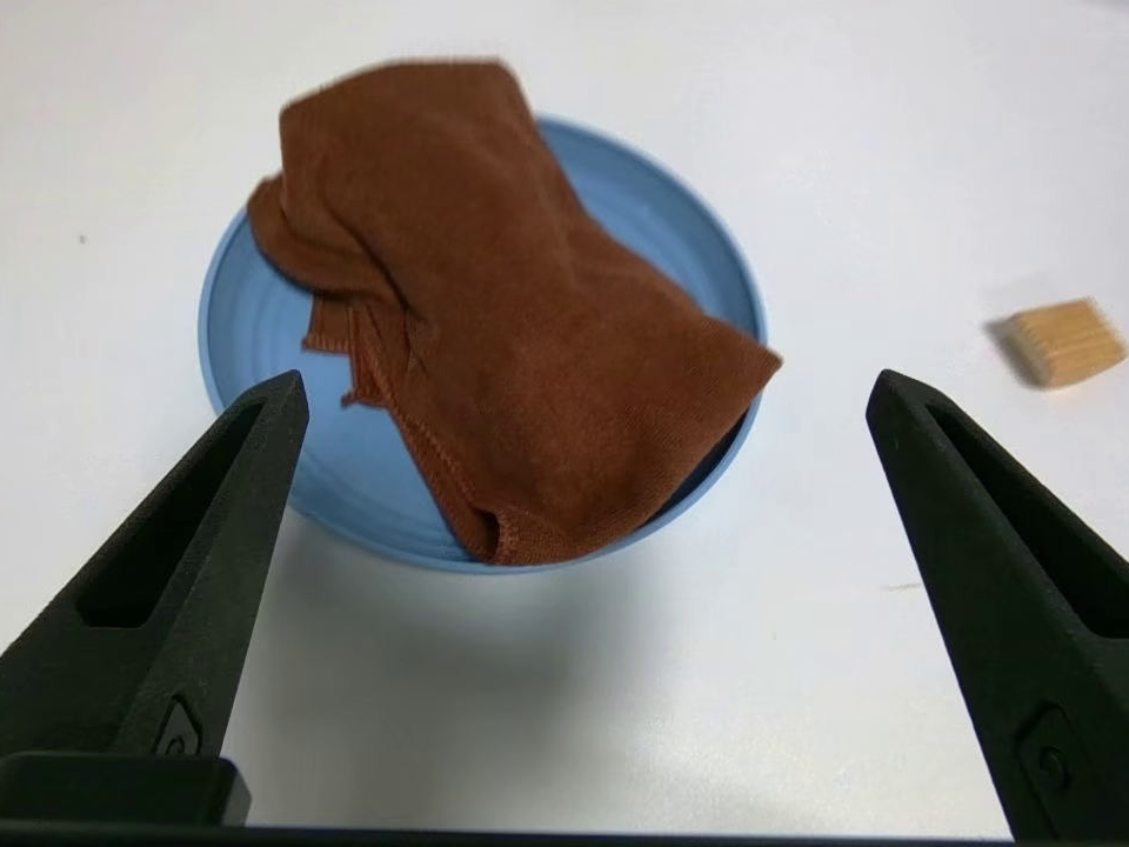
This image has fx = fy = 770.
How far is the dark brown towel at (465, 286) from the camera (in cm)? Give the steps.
Real size ≈ 17.8 cm
Edges: (292, 103), (666, 499)
Apparent size = √((666 - 292)² + (499 - 103)²) = 545 px
Distance = focal length × real size / apparent size = 770 × 17.8 / 545 = 25.1 cm
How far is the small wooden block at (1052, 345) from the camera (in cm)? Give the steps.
Real size ≈ 3.5 cm
Edges: (1024, 360), (1104, 320)
Apparent size = √((1104 - 1024)² + (360 - 320)²) = 89 px
Distance = focal length × real size / apparent size = 770 × 3.5 / 89 = 30.3 cm
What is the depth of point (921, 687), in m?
0.246
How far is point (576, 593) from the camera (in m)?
0.252
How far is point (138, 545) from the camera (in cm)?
8.3
